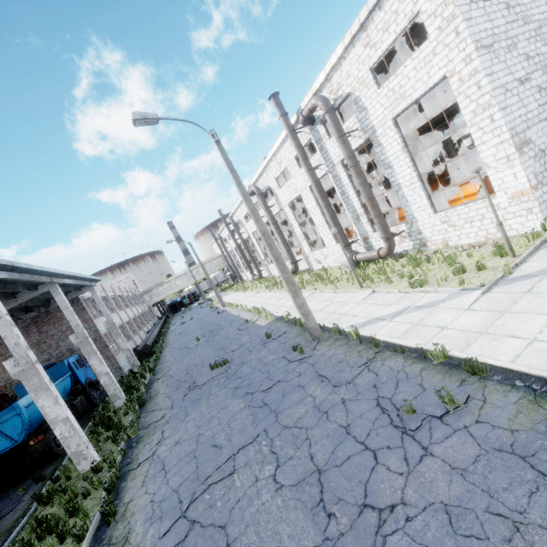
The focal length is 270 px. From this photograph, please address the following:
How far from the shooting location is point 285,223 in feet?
216

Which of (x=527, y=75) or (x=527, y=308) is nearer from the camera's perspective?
(x=527, y=308)

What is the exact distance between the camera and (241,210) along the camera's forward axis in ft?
124

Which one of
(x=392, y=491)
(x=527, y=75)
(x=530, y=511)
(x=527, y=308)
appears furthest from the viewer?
(x=527, y=75)

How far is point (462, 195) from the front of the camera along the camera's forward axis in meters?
14.8

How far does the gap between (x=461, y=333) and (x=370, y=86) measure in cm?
1245

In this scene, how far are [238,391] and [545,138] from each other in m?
15.2

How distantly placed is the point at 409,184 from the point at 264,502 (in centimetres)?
1452

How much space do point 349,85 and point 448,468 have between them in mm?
16403

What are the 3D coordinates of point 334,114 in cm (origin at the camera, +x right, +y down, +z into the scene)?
(331, -863, 1481)

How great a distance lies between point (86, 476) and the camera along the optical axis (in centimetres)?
930

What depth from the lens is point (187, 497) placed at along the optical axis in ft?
20.3

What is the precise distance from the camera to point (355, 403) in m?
6.45

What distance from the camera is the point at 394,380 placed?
644 cm

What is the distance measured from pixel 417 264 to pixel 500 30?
9136 millimetres

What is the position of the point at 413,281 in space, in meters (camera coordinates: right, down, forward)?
(5.58, 0.32, 10.91)

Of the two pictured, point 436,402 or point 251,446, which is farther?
point 251,446

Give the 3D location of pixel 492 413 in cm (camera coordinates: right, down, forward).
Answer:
(369, 236, 461)

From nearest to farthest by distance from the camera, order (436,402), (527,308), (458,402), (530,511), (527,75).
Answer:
1. (530,511)
2. (458,402)
3. (436,402)
4. (527,308)
5. (527,75)

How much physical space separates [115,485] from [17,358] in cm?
562

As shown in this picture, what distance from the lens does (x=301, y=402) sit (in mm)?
7551

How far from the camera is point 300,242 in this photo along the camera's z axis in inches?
1081
